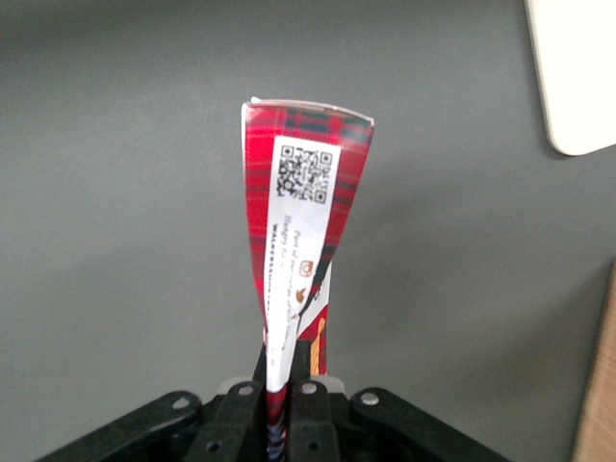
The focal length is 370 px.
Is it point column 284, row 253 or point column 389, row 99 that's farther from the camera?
point column 389, row 99

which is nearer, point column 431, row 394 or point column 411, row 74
point column 411, row 74

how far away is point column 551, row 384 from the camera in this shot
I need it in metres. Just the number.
0.541

